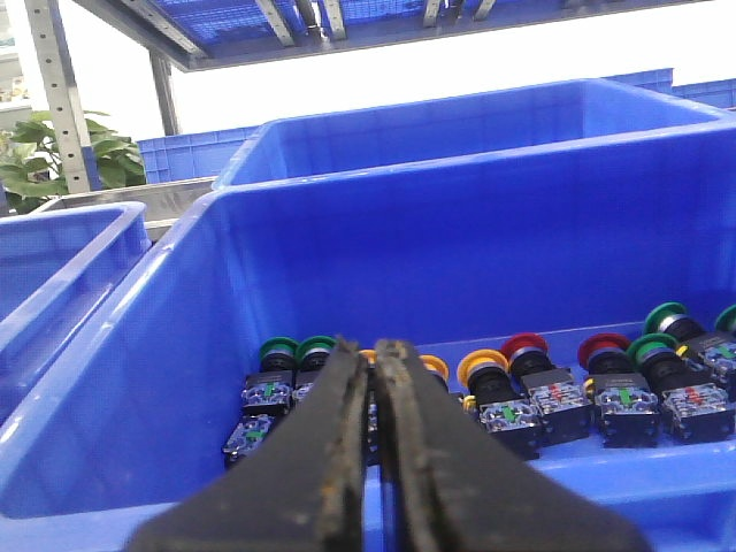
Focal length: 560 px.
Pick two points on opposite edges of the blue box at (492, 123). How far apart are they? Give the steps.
Actual size ≈ 42.7 cm
Opposite edges: (234, 155), (681, 101)
Size in the image = √((681 - 234)² + (155 - 101)²) = 450 px
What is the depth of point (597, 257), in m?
0.456
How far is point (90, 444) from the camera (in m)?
0.220
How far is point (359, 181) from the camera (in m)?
0.429
